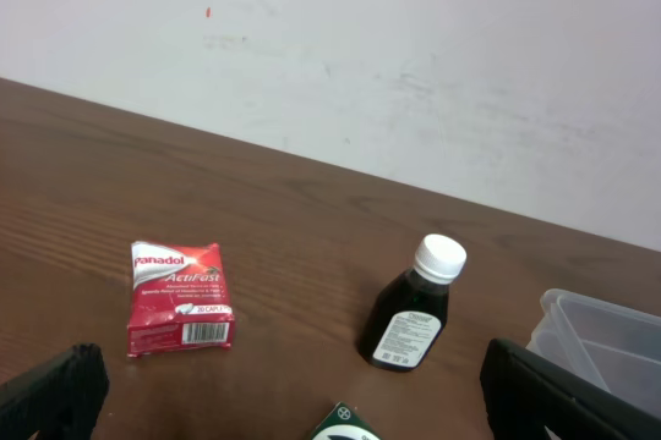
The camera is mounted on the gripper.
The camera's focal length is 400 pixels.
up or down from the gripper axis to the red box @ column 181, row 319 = Down
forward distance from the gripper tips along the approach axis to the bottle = 14.8 centimetres
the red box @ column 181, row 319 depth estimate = 26.5 centimetres
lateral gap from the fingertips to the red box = Left 6.8 centimetres
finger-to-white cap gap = 18.9 centimetres
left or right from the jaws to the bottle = Right
